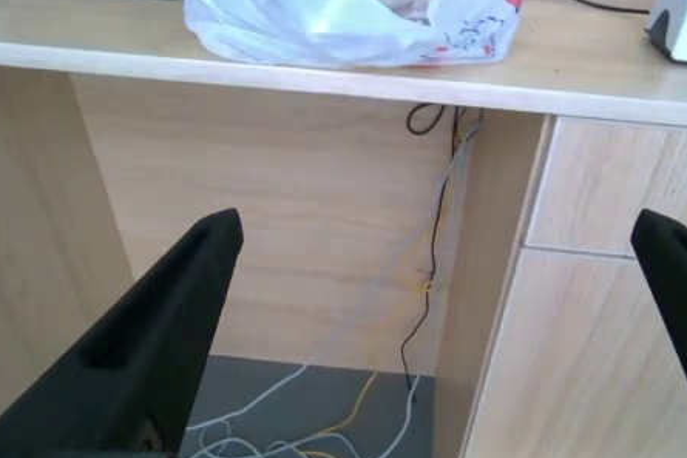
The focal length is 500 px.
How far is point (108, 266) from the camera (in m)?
1.070
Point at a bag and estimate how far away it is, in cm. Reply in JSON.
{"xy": [399, 25], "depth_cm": 31.2}
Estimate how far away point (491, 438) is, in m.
0.646
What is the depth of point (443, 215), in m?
0.976
